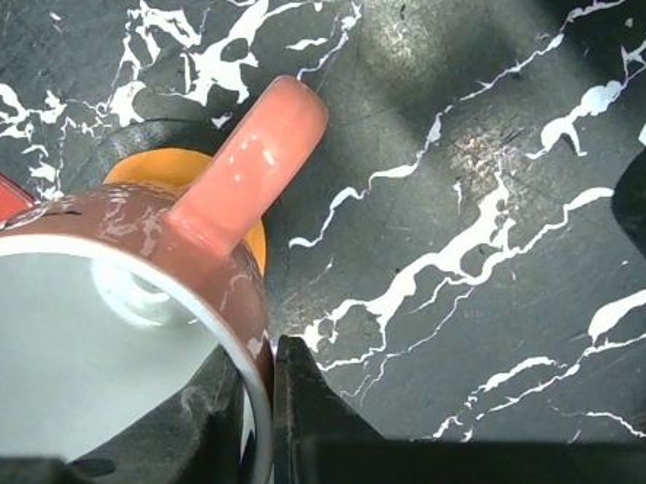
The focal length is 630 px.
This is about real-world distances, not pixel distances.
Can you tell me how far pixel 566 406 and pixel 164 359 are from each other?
15.3cm

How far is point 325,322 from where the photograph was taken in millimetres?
229

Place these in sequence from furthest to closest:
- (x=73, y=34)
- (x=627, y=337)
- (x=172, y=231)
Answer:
(x=627, y=337)
(x=73, y=34)
(x=172, y=231)

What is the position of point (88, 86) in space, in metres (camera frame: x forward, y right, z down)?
(0.205, -0.077, -0.050)

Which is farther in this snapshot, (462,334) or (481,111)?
(462,334)

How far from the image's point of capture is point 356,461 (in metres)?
0.033

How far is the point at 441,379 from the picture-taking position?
0.773 feet

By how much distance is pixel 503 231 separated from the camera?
0.218 metres

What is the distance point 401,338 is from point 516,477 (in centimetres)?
20.0

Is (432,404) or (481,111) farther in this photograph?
(432,404)

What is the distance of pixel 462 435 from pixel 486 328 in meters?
0.045

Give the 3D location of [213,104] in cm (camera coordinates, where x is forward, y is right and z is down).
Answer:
(20.6, -3.6, -4.5)

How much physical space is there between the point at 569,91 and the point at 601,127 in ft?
0.053

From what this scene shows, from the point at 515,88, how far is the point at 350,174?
58 millimetres

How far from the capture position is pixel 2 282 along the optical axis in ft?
0.462

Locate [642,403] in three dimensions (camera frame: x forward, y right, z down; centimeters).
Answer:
(23.7, 11.9, 6.0)

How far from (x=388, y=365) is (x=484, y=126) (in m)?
0.091

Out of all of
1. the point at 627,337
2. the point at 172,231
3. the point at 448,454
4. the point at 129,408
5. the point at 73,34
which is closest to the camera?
the point at 448,454

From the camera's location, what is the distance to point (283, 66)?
0.203m

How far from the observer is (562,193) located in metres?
0.214

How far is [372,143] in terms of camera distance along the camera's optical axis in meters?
0.210

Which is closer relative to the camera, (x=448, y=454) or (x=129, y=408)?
(x=448, y=454)

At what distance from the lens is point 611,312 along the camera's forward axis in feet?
0.745
